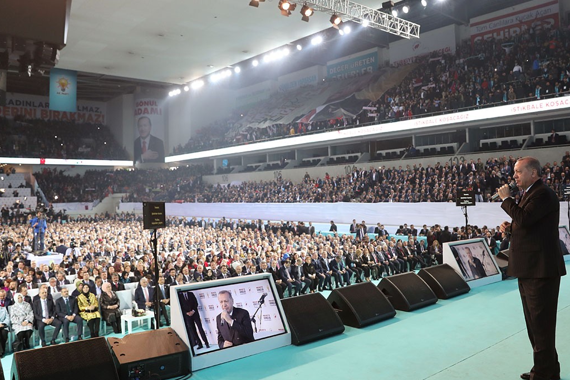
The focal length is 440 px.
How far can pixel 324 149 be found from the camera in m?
32.5

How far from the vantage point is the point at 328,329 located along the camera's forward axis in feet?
15.8

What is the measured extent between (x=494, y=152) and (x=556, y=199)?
2033 cm

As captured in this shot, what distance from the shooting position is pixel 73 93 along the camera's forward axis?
2680 cm

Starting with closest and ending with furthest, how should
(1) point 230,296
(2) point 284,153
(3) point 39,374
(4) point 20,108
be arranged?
(3) point 39,374 < (1) point 230,296 < (2) point 284,153 < (4) point 20,108

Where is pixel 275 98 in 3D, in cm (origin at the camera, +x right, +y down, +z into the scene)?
(-82, -795, 3799)

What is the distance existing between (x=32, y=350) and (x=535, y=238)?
12.8 feet

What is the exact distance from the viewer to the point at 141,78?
30.1 m

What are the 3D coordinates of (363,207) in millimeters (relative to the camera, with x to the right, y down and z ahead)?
(3994, 877, 22052)

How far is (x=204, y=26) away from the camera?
20402mm

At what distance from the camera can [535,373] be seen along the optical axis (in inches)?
123

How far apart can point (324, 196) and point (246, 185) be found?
31.0ft

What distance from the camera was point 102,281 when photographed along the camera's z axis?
8.72 metres

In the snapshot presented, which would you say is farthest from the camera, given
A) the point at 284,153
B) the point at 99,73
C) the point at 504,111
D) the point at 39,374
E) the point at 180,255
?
the point at 284,153

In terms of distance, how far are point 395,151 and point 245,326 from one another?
24.6m

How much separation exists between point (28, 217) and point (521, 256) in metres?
33.4

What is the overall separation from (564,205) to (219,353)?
16.4 m

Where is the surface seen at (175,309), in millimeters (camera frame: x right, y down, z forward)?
(-1046, 1137, 4224)

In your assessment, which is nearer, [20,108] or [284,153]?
[284,153]

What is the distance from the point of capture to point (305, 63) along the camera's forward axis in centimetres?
3579

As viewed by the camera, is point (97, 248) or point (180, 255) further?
point (97, 248)

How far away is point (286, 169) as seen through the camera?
106 ft

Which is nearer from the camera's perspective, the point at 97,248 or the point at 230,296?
the point at 230,296
